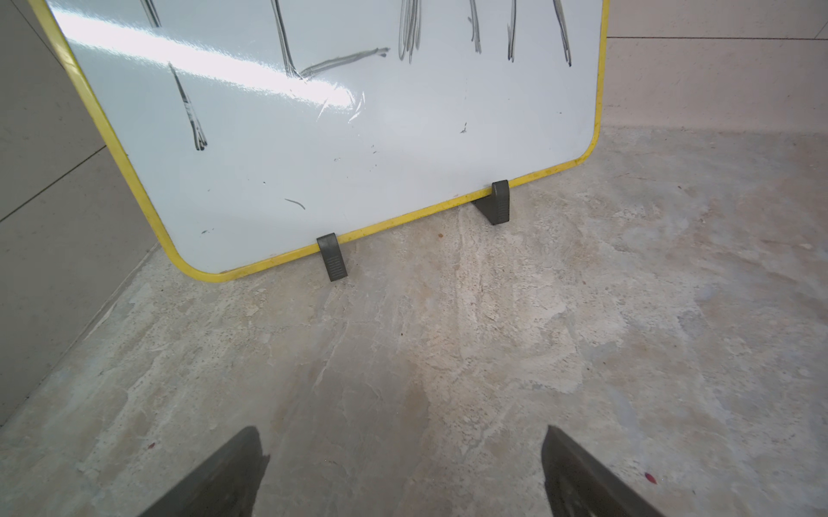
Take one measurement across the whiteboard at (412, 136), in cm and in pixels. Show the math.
Actual span ≈ 33.5 cm
Edges: (117, 136), (593, 136)
Span in pixels = 593 - 117 = 476 px
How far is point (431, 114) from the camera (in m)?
0.202
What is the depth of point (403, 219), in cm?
21.7
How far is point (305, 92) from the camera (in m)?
0.171
